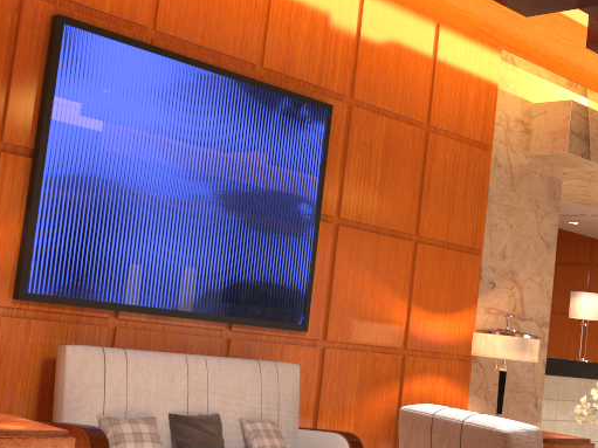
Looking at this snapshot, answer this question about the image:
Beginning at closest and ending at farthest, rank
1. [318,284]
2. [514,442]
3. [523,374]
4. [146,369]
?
1. [514,442]
2. [146,369]
3. [318,284]
4. [523,374]

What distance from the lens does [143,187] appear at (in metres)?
5.63

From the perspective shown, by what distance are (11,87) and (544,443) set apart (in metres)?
4.09

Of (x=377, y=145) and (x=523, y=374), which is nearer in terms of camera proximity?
(x=377, y=145)

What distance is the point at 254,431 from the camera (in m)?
5.69

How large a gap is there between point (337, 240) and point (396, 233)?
1.97 feet

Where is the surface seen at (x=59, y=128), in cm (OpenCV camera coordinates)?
(-121, -49, 528)

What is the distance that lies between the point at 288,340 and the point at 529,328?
2.67 m

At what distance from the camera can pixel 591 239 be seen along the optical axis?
16.2 m

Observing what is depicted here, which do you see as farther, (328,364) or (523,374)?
(523,374)

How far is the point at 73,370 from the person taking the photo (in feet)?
16.7

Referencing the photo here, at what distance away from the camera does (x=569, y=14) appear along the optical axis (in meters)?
8.71

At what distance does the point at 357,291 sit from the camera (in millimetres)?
6869

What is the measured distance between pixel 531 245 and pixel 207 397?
3692mm

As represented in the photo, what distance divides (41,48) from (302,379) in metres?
2.61

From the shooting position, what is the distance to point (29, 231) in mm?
5163

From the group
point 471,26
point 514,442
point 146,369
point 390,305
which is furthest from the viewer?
point 471,26

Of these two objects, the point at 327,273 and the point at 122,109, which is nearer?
the point at 122,109

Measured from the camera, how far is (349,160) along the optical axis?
6.81m

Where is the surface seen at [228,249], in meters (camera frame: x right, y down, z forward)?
(-0.41, 0.15, 6.05)

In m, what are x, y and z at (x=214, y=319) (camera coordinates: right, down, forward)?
(-0.48, 0.55, 5.97)

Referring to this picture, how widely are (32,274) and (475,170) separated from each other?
12.3 ft

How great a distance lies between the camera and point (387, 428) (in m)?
7.08
